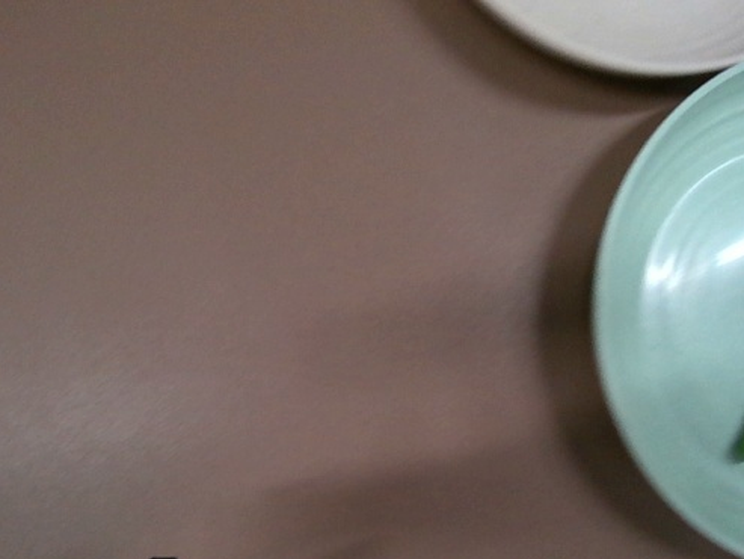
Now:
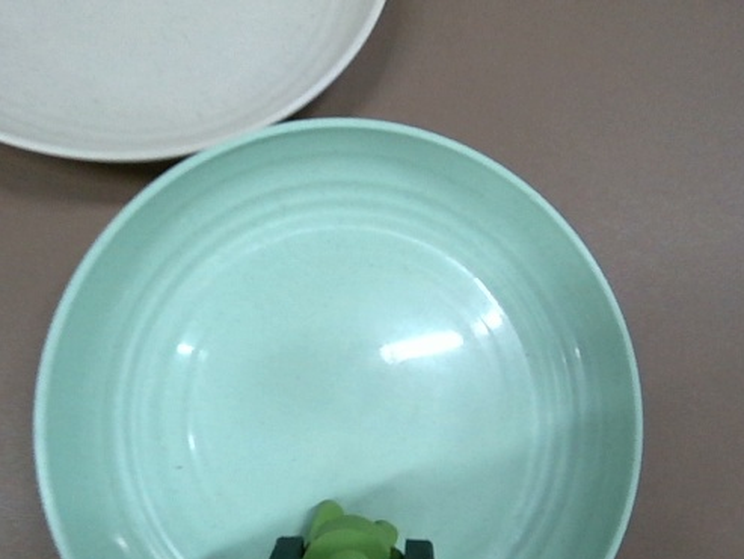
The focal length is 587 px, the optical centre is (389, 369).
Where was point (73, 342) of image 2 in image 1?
[615, 230]
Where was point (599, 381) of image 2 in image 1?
out of view
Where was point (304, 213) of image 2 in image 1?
out of view
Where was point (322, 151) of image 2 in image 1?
out of view
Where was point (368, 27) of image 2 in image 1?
out of view
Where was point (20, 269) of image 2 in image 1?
[531, 169]
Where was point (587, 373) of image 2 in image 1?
out of view
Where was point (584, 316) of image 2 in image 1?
out of view
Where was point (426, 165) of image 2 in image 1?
out of view
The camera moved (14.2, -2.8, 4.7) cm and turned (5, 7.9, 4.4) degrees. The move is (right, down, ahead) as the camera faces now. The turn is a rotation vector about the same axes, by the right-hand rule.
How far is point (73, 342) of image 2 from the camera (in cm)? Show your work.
Match in image 1: (615, 230)
Lens distortion: small
With the camera's turn undone = (615, 230) rotated by (-5, -7.9, -4.4) degrees = (515, 275)
Shift in x = 515 - 73 = 442 px
Pixels from centre = 515 - 389 = 126 px
Depth = (focal length * move right - pixels from centre * move ahead) / shift = (587 * 14.2 - 126 * 4.7) / 442 = (8335.4 - 592.2) / 442 = 7743.2 / 442 = 17.5 cm
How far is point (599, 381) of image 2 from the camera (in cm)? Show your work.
Match in image 1: out of view, so can't triangulate
Estimated depth ≈ 21.6 cm
